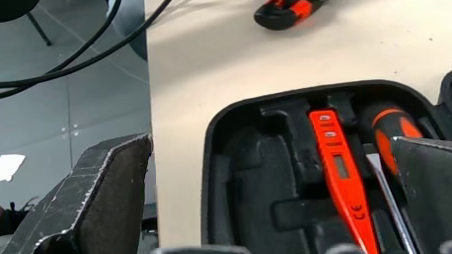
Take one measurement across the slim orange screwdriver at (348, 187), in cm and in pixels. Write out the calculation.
Physical size ≈ 1.9 cm
Endpoints: (329, 193), (364, 184)
Size in the image = √((364 - 329)² + (193 - 184)²) = 36 px
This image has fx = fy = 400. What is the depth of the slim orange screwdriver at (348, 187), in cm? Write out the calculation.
Distance from the camera = focal length · physical size / size in the image = 400 · 1.9 / 36 = 21.1 cm
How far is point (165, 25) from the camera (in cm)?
37.3
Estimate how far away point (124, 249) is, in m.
0.077
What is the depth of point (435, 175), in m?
0.081
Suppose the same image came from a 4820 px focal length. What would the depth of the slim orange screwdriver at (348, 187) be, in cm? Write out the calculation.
Distance from the camera = focal length · physical size / size in the image = 4820 · 1.9 / 36 = 254.4 cm
